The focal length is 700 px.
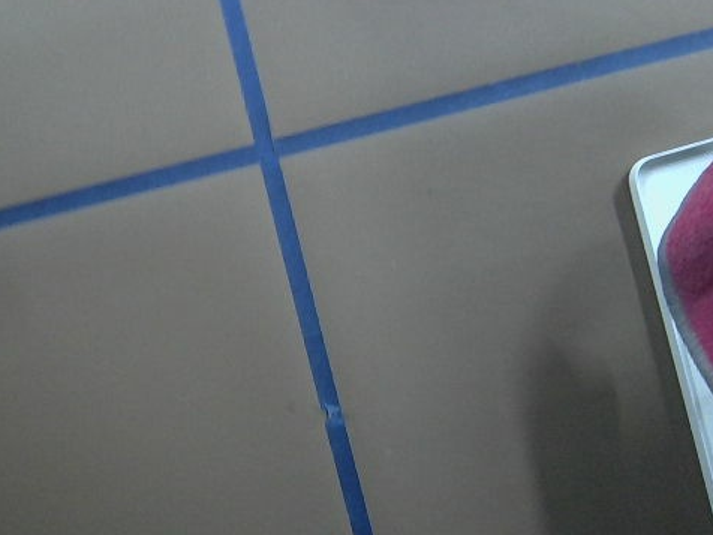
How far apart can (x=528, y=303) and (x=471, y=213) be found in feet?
0.17

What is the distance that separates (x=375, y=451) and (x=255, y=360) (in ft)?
0.25

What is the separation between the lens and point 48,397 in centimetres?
34.3

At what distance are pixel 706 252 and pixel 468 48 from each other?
0.471 ft

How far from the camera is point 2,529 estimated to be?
34.6 cm

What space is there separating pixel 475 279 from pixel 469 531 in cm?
12.8

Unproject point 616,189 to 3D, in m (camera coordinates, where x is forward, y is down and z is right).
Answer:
(0.354, -0.039, 0.128)

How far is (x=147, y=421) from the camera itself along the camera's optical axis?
0.35 meters

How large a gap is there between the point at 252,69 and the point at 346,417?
0.589 ft

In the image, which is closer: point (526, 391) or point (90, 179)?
point (90, 179)

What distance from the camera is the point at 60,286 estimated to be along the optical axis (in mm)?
340

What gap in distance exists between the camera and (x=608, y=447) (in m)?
0.36

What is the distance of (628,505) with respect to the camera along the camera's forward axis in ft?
1.20

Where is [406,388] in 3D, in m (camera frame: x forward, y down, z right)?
(0.355, 0.061, 0.025)

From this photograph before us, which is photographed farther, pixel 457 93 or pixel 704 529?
pixel 704 529

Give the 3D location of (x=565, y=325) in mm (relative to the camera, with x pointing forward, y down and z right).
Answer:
(358, 29, 104)

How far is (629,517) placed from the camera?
0.37 m

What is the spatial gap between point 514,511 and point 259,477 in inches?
5.13

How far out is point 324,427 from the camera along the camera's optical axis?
0.35m

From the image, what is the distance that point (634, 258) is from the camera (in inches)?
14.07
